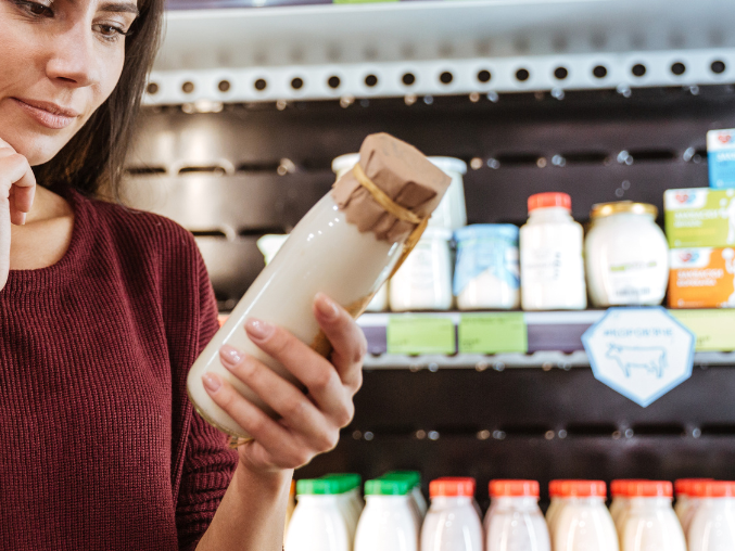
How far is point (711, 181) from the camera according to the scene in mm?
1607

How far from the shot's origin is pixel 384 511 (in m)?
1.58

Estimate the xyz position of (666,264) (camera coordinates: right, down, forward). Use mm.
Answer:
(458, -18, 1567)

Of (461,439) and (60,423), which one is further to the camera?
(461,439)

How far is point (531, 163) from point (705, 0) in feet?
1.52

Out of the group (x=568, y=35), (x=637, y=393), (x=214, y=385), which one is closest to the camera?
(x=214, y=385)

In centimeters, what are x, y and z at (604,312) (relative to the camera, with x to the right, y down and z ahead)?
(34, 5, 148)

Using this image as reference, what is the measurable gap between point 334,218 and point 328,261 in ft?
0.10

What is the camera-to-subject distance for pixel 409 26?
1.66 meters

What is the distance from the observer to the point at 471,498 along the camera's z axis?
1.61m

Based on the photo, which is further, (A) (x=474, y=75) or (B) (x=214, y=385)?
(A) (x=474, y=75)

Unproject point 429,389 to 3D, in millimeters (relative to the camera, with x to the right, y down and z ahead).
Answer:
(116, 217, 1898)

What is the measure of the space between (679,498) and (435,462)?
43 cm

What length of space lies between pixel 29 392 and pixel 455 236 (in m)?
0.95

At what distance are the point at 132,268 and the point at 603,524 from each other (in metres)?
0.95

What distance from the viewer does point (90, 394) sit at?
0.81 metres

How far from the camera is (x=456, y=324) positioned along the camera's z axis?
148 centimetres

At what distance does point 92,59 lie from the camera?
802 millimetres

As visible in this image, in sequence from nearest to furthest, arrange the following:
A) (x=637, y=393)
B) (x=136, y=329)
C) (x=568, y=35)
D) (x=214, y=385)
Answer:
(x=214, y=385)
(x=136, y=329)
(x=637, y=393)
(x=568, y=35)

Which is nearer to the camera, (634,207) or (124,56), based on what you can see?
(124,56)

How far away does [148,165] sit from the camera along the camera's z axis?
195 centimetres

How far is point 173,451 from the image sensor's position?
3.01 ft

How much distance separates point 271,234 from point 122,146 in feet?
2.86
